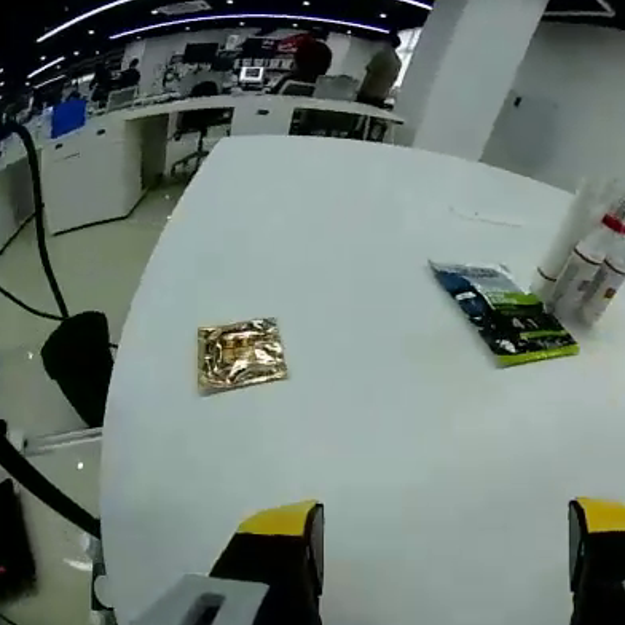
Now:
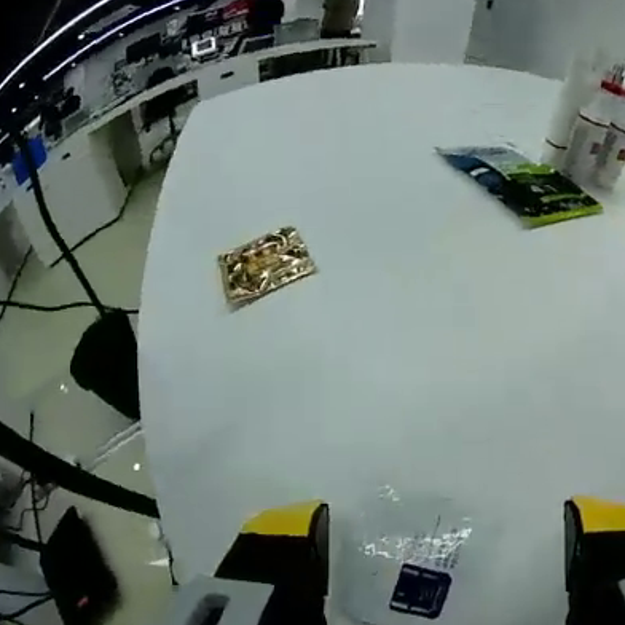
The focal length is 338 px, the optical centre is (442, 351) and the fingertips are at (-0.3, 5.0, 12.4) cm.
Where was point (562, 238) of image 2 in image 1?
[533, 378]
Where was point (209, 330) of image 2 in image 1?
[178, 405]
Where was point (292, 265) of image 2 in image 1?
[265, 364]
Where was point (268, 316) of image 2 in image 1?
[234, 408]
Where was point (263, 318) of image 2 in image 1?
[230, 409]
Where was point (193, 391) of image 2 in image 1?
[154, 459]
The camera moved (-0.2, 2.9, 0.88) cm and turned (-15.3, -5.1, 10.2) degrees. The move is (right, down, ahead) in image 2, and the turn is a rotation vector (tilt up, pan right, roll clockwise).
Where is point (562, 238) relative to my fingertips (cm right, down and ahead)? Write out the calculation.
In image 1: (533, 378)
Lens distortion: too large to triangulate
Depth: about 25.7 cm
Right of the camera: about 9.9 cm
Down from the camera: about -9.4 cm
From the fingertips = (right, down, depth) - fingertips = (9.9, -9.4, 25.7) - (-0.3, 5.0, 12.4) = (10.2, -14.4, 13.3) cm
Between the fingers? no
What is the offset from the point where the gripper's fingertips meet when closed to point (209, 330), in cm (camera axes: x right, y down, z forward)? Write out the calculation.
In image 1: (178, 405)
Lens distortion: too large to triangulate
Depth: about 17.0 cm
Right of the camera: about -14.2 cm
Down from the camera: about -1.3 cm
From the fingertips = (right, down, depth) - fingertips = (-14.2, -1.3, 17.0) - (-0.3, 5.0, 12.4) = (-13.9, -6.3, 4.6) cm
Between the fingers? no
